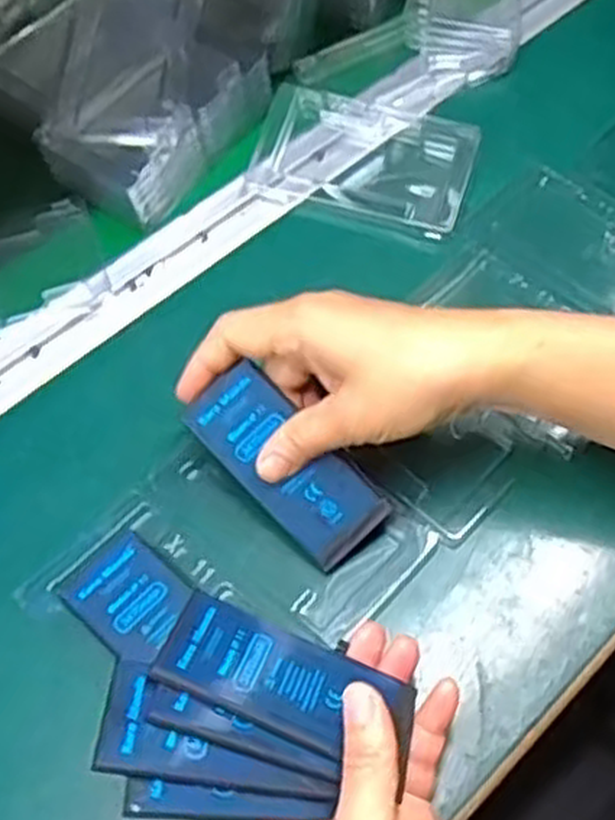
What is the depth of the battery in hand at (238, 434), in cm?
41.5
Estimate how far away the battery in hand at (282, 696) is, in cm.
35.1
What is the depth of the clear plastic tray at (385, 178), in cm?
53.9
